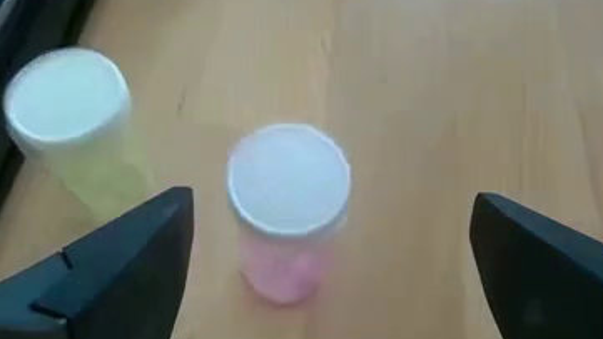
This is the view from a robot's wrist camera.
So, are my fingers currently right of the yellow bottle at [77, 131]? Return a boolean.
True
Relative to the upright pink bottle at [288, 209], how far left/right, up/down and forward/back is the yellow bottle at [77, 131], using the camera's directions?
Left: 1.9in / up: 0.6in / forward: 0.4in
